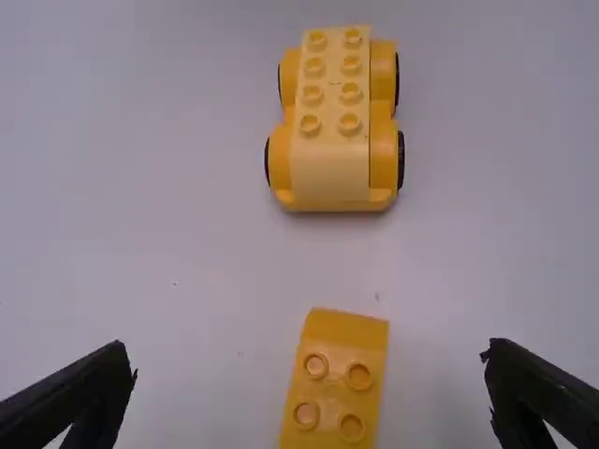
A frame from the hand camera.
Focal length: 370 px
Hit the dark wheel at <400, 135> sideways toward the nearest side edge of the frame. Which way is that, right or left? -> right
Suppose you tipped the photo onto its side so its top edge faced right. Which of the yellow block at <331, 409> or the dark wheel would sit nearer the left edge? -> the yellow block
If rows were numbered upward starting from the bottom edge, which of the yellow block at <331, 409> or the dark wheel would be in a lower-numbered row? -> the yellow block
